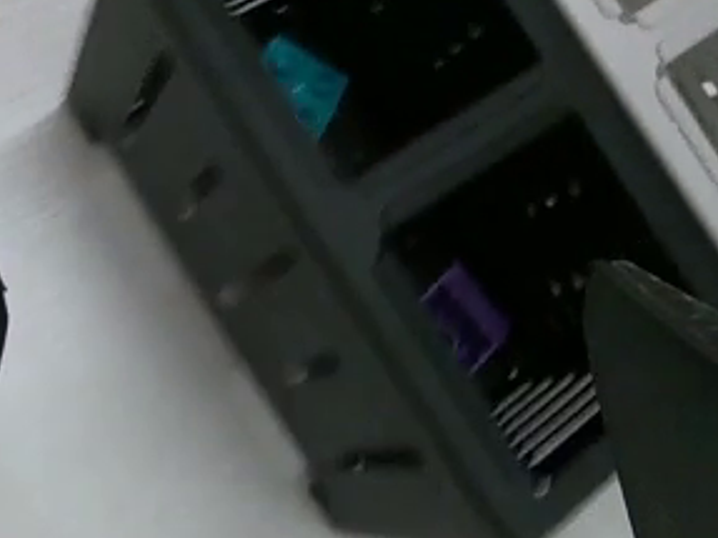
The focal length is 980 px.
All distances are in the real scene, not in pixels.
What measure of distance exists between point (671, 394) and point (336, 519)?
258mm

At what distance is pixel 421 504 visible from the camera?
0.918ft

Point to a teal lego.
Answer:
[306, 81]

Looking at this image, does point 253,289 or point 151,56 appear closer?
point 151,56

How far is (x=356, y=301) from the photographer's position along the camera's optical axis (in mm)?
248

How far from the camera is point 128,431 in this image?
34.6 cm

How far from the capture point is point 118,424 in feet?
1.134

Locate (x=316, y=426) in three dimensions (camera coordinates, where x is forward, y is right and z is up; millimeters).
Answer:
(318, -14, -50)

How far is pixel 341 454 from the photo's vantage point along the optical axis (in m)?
0.315

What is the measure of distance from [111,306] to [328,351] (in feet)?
0.367

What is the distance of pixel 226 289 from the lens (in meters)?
0.320

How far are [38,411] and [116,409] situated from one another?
0.086 ft

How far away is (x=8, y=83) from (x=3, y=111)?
0.036 ft

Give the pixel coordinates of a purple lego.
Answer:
(461, 314)

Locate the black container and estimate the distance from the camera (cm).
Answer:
[243, 238], 28.1 cm

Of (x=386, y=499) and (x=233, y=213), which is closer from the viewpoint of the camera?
(x=233, y=213)

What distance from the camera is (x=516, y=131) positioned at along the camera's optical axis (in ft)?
0.890

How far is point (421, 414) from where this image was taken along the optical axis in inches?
9.81

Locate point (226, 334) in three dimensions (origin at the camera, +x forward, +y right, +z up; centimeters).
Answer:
(34.6, -4.7, -2.2)
